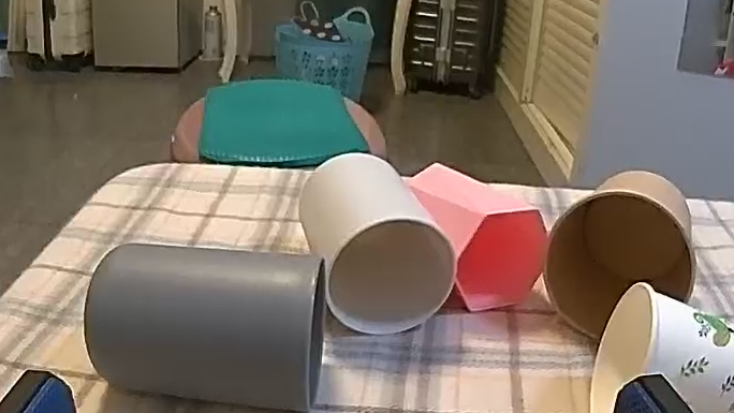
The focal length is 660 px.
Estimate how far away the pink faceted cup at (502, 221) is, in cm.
37.2
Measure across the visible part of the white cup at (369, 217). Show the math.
Physical size ≈ 10.9 cm
Endpoints: (348, 153), (407, 328)
Apparent size = √((407 − 348)² + (328 − 153)²) = 185 px
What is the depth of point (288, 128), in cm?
76.9
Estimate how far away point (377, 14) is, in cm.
268.2
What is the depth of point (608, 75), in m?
1.393
